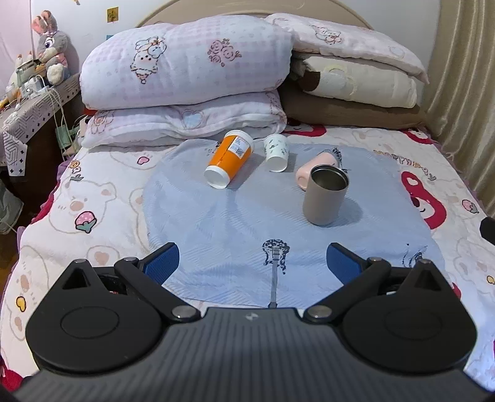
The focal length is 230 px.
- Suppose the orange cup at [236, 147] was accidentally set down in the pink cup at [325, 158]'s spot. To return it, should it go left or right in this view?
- left
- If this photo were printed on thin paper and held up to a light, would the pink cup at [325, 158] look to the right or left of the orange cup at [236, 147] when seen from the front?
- right
